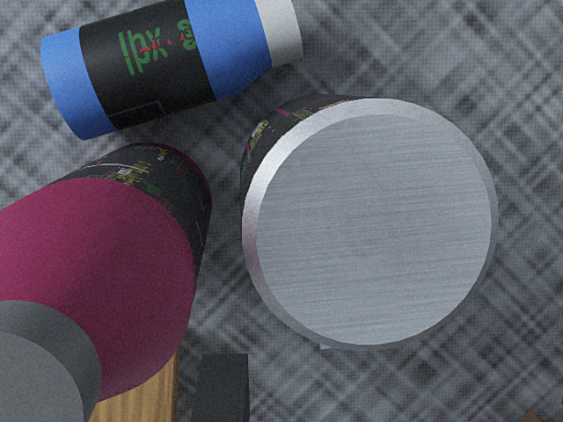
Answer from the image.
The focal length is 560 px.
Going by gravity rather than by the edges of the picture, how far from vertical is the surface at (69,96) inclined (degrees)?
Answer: 79°
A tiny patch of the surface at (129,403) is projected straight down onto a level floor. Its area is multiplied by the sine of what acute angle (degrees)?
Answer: 90°
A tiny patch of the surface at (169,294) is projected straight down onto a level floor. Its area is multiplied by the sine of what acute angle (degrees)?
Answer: 24°
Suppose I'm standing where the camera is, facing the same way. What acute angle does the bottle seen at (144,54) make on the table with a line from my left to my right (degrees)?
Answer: 16°
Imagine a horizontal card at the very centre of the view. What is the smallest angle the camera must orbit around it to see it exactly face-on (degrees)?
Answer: 13°
